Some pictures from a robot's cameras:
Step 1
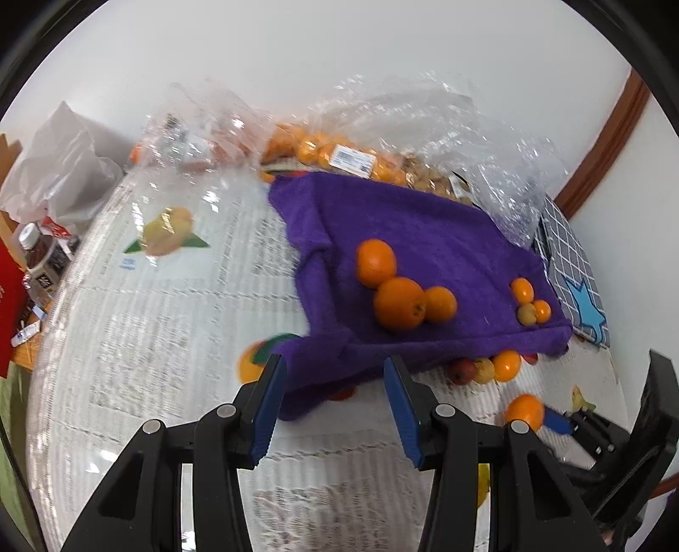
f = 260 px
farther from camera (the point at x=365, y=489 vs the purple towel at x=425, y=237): The purple towel at x=425, y=237
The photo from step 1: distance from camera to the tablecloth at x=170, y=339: 16 centimetres
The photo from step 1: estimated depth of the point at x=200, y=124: 22 centimetres
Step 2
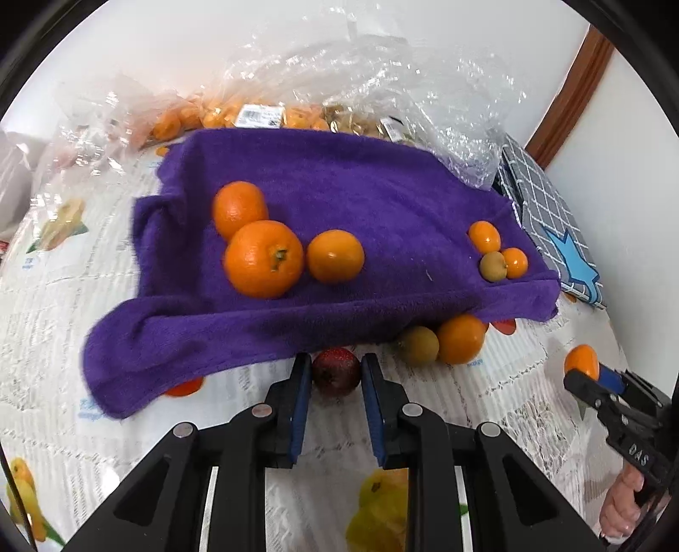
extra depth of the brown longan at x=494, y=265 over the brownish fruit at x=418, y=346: 6 centimetres
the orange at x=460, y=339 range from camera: 14 centimetres
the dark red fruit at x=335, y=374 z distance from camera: 11 centimetres
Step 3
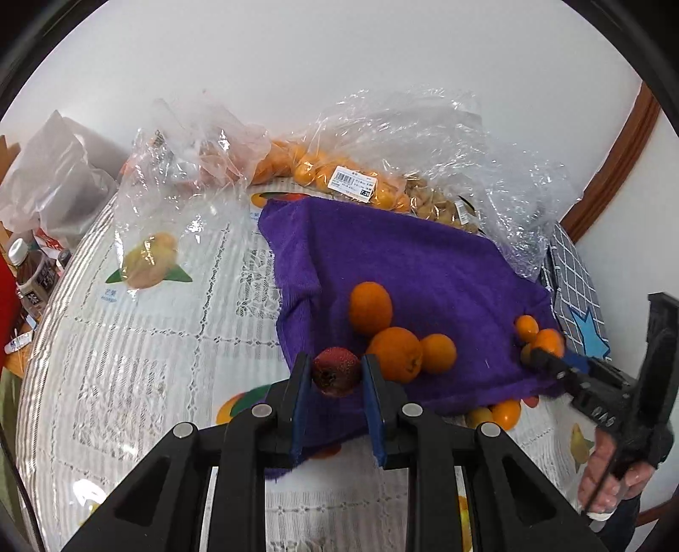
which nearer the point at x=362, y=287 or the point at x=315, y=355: The point at x=315, y=355
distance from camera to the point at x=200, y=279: 20 centimetres
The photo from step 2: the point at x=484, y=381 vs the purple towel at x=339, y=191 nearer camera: The point at x=484, y=381
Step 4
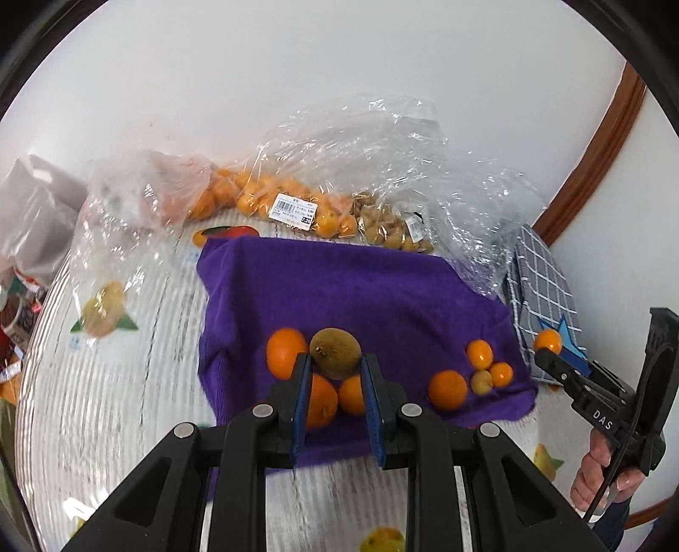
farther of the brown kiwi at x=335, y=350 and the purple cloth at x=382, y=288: The purple cloth
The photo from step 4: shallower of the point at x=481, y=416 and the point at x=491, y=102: The point at x=481, y=416
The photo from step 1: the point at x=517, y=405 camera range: 16 centimetres
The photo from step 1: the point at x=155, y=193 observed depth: 19 centimetres
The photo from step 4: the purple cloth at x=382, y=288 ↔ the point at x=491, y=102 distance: 39 centimetres
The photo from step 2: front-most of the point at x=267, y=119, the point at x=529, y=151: The point at x=267, y=119
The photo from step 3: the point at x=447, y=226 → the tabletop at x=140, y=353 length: 34 centimetres
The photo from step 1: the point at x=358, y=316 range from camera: 21 centimetres
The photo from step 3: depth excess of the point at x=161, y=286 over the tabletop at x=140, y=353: 4 centimetres
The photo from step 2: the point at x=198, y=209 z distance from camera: 17 centimetres
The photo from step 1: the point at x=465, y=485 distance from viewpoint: 5 centimetres
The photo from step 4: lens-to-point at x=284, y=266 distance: 27 centimetres
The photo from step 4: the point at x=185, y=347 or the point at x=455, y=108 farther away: The point at x=455, y=108
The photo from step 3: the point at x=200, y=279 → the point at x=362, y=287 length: 14 centimetres
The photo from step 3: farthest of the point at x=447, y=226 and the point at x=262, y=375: The point at x=447, y=226
